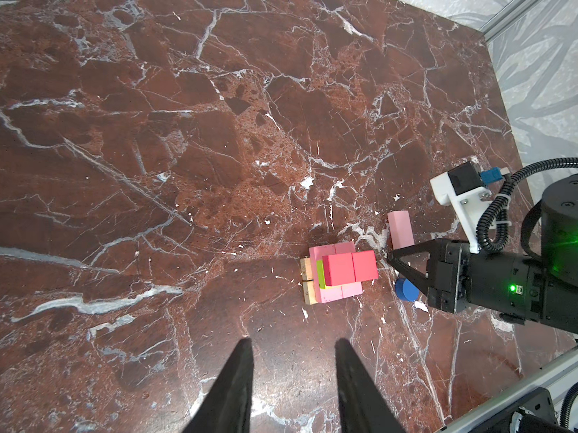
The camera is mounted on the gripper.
Prompt: To approach the red cube near (365, 257) from its side facing toward the gripper, should you come in from the right or left, in the camera's view?
Response: left

Prompt: Pushing the pink bar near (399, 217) leftward: does that bring it nearer the image centre?
Response: yes

Prompt: To approach the pink bar from its side facing away from the gripper, should you come in from the right or left, in the camera's view?
Response: right

